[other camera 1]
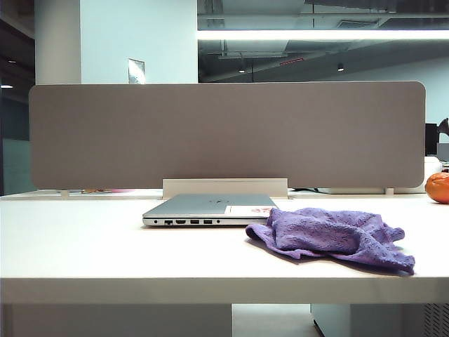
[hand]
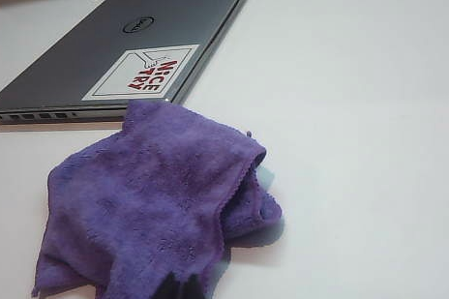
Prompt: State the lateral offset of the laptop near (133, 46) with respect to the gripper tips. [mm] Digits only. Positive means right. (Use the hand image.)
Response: -101

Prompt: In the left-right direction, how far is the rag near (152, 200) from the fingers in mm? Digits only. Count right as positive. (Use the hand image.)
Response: -40

